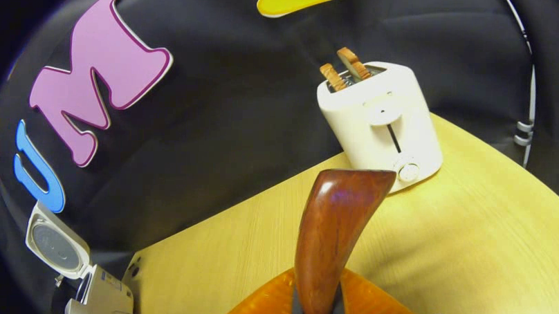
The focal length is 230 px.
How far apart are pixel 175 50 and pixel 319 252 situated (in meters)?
0.40

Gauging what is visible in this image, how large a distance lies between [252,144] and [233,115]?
0.08 m

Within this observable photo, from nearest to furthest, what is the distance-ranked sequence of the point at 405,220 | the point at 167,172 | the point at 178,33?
the point at 405,220, the point at 178,33, the point at 167,172

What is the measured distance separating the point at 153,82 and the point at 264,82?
206 mm

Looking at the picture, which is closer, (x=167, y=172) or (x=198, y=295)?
(x=198, y=295)

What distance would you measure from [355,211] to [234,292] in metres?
0.34

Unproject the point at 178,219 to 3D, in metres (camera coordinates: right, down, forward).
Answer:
(-0.299, 0.196, 0.570)

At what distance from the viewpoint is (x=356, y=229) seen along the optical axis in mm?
77

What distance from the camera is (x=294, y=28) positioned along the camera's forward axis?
32.0 centimetres

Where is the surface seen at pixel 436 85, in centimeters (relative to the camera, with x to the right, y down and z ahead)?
(29.1, -16.5, 32.4)

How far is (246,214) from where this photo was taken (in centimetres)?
49.0

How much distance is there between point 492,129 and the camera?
0.30 metres

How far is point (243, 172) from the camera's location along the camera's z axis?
0.50 metres

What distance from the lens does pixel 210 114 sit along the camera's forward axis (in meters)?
0.40

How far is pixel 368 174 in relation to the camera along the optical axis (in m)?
0.08

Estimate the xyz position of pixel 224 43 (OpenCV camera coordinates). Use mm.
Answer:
(-98, -215, 320)

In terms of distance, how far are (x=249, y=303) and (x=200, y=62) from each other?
382mm

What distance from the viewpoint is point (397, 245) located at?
0.679 feet

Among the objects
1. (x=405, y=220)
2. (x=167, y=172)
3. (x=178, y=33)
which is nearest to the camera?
(x=405, y=220)

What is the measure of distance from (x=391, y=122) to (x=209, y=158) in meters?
0.37

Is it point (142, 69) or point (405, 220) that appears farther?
point (142, 69)

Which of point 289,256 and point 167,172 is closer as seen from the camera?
point 289,256

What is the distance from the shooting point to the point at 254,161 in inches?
18.99
